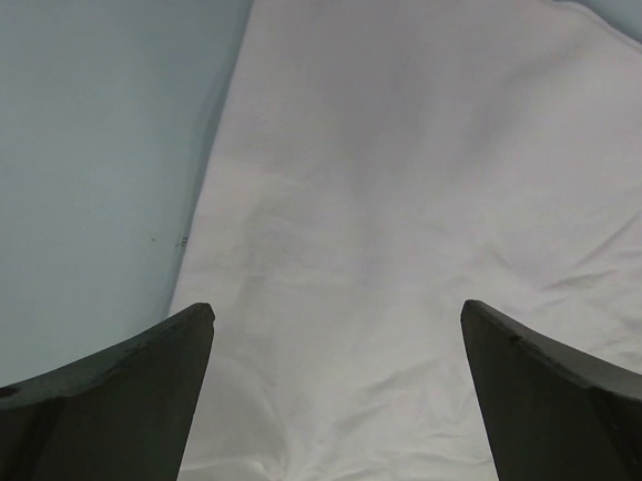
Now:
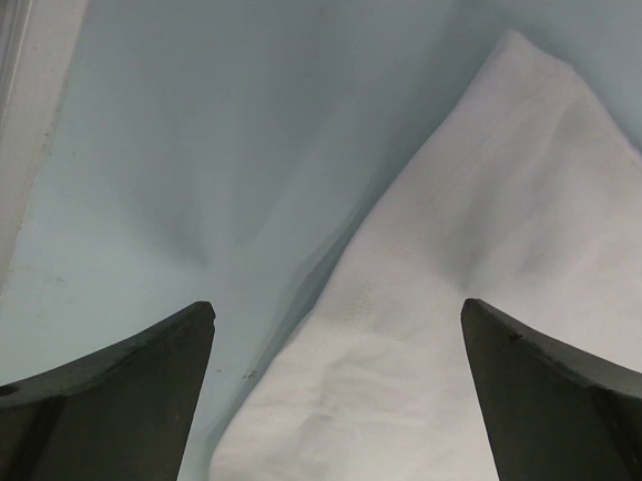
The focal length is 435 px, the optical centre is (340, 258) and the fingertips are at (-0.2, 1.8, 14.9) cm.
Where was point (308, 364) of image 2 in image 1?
[228, 218]
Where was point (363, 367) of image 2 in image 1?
[277, 216]
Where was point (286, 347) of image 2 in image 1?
[201, 197]
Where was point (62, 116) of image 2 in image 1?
out of view
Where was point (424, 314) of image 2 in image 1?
[319, 147]
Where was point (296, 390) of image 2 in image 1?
[225, 251]
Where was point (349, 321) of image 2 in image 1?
[252, 160]
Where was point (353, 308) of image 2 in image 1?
[252, 144]
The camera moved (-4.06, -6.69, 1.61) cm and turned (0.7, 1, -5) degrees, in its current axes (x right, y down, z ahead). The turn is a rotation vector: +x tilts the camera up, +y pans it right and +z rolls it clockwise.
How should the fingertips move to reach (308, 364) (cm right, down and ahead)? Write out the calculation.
Match in image 1: (228, 218)
Lens distortion: small
Without the rotation = (228, 218) rotated by (-0.7, -1, 5) degrees = (224, 213)
Shift in y = 213 − 364 = -151 px
Pixels from centre = 213 − 258 = -45 px
Depth = (focal length × move down − pixels from centre × move ahead) ÷ shift = (435 × (-6.69) − (-45) × 1.61) ÷ (-151) = (-2910.15 − (-72.45)) ÷ (-151) = -2837.7 ÷ (-151) = 18.8 cm
Right of the camera = (x − centre x) × depth ÷ focal length = (308 − 340) × 18.8 ÷ 435 = -1.4 cm
Down from the camera = (y − centre y) × depth ÷ focal length = (364 − 258) × 18.8 ÷ 435 = 4.6 cm
Offset = (right, down, depth) − fingertips = (-1.4, 4.6, 18.8) − (-0.2, 1.8, 14.9) = (-1.2, 2.8, 3.9) cm
Is that point where the fingertips would close? no
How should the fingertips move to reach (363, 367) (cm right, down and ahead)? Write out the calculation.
Match in image 1: (277, 216)
Lens distortion: small
Without the rotation = (277, 216) rotated by (-0.7, -1, 5) degrees = (273, 216)
Shift in y = 216 − 367 = -151 px
Pixels from centre = 216 − 258 = -42 px
Depth = (focal length × move down − pixels from centre × move ahead) ÷ shift = (435 × (-6.69) − (-42) × 1.61) ÷ (-151) = (-2910.15 − (-67.62)) ÷ (-151) = -2842.53 ÷ (-151) = 18.8 cm
Right of the camera = (x − centre x) × depth ÷ focal length = (363 − 340) × 18.8 ÷ 435 = 1.0 cm
Down from the camera = (y − centre y) × depth ÷ focal length = (367 − 258) × 18.8 ÷ 435 = 4.7 cm
Offset = (right, down, depth) − fingertips = (1.0, 4.7, 18.8) − (-0.2, 1.8, 14.9) = (1.2, 2.9, 3.9) cm
Is that point where the fingertips would close? no
